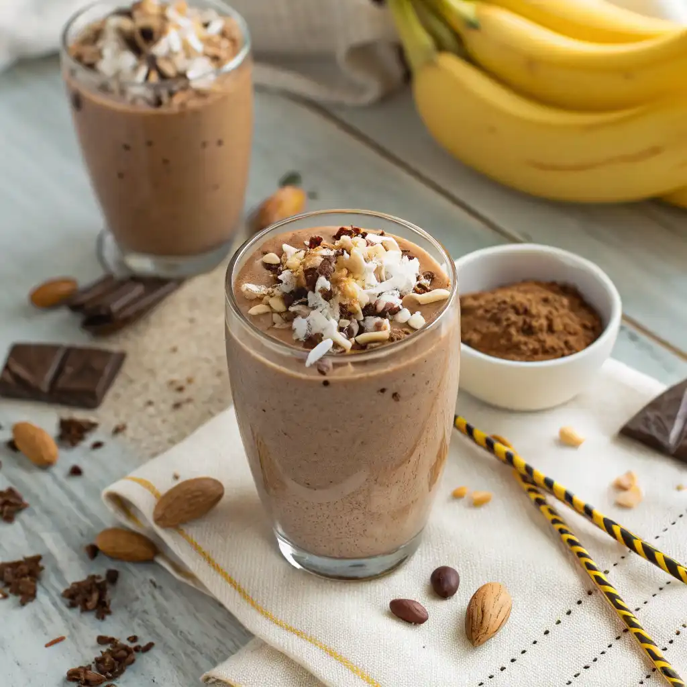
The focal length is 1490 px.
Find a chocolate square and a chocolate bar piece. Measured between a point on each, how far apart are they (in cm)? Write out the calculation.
Chocolate square: at (86, 376), depth ≈ 58.7 cm
Chocolate bar piece: at (118, 302), depth ≈ 61.2 cm
Offset across the image ≈ 3.2 cm
Depth offset = 61.2 − 58.7 = 2.5 cm
Distance = √(offset across the image² + depth offset²) = √(3.2² + 2.5²) = 4.1 cm
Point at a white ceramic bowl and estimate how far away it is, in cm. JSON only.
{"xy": [547, 372], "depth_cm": 53.3}
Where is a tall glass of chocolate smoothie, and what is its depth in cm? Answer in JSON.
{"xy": [344, 382], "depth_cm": 44.7}
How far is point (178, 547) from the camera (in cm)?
51.5
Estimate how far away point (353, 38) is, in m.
0.72
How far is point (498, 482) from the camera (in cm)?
53.2
